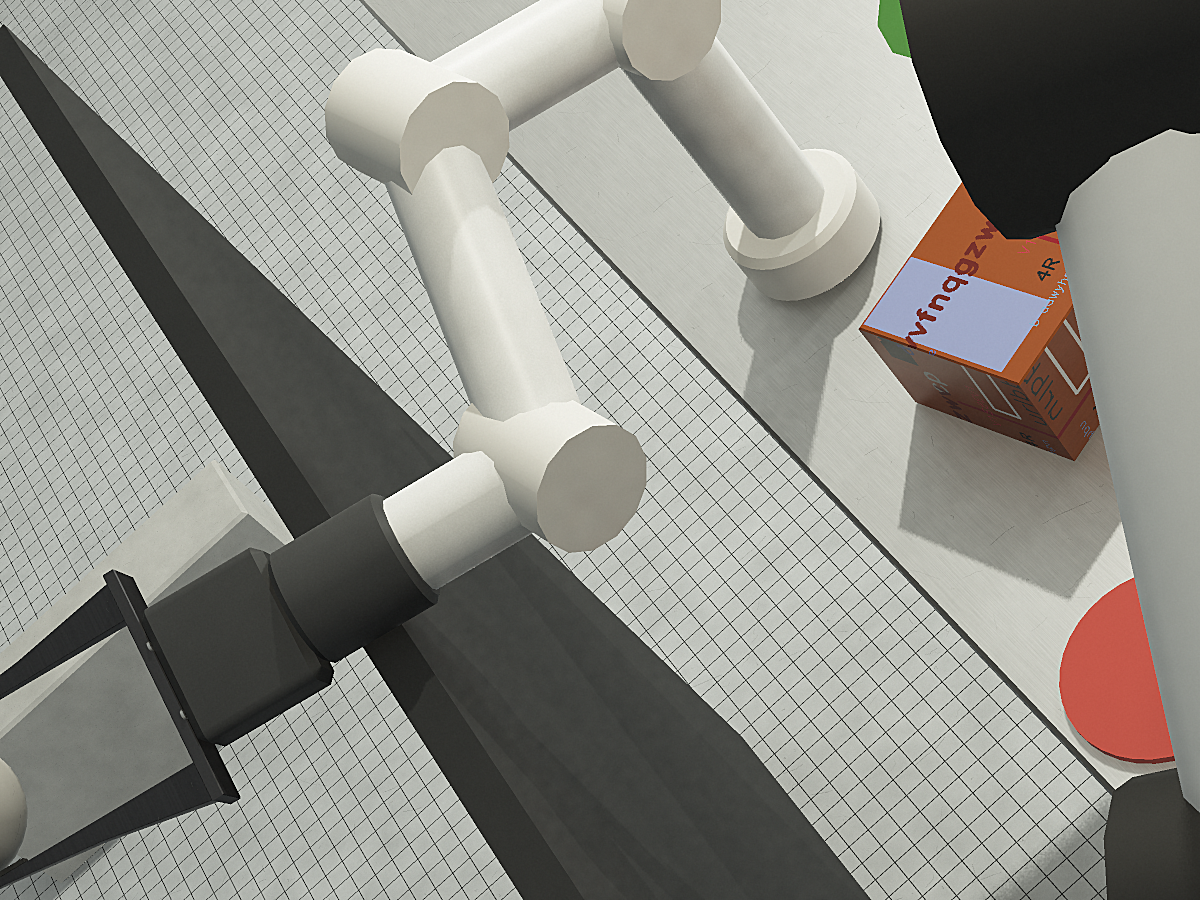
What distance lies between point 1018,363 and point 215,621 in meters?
0.37

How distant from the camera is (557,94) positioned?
44.95 inches

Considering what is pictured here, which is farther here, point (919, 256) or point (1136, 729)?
point (919, 256)

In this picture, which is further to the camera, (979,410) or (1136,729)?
(979,410)

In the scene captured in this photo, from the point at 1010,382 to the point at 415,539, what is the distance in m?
0.27

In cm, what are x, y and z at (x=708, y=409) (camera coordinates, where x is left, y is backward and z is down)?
(-10.7, -249.8, -4.0)

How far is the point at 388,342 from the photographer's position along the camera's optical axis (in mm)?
2825

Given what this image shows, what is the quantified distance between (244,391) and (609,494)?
0.26 meters

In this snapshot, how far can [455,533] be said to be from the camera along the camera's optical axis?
1.06 meters

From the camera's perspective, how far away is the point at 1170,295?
0.65 m

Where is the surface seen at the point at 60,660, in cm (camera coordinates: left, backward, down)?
(23.7, -110.9, 9.3)

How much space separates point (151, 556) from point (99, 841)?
143.7 centimetres

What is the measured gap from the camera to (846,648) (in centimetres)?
224.0

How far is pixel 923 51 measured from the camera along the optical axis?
0.65 meters

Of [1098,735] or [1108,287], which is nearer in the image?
[1108,287]

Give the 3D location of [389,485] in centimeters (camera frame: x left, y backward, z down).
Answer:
(12.1, -144.6, 2.0)

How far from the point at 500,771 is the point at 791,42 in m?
0.54

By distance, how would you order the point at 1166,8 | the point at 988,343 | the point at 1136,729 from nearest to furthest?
1. the point at 1166,8
2. the point at 1136,729
3. the point at 988,343

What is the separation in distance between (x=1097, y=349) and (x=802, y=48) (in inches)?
29.55

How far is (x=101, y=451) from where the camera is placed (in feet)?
9.84

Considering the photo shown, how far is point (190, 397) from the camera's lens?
116.73 inches

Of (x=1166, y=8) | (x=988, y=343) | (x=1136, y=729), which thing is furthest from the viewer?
(x=988, y=343)

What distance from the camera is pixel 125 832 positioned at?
1085 millimetres
